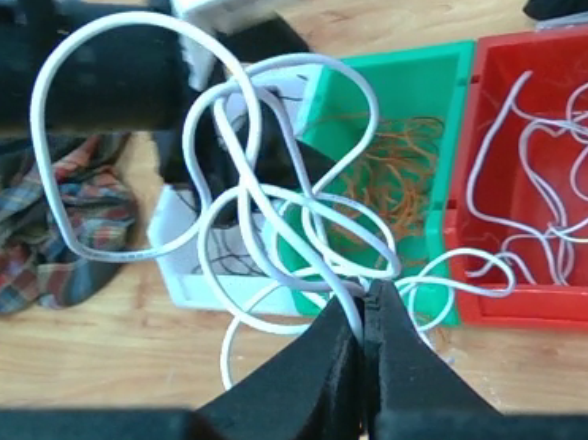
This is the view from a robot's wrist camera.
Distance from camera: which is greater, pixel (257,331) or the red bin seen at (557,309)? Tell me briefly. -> Farther: pixel (257,331)
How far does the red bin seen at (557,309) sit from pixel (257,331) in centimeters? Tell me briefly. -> My estimate is 24.4 centimeters.
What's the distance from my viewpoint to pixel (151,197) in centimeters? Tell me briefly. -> Close to 68.1 centimeters.
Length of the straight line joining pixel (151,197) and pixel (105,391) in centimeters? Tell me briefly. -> About 18.6 centimeters apart.
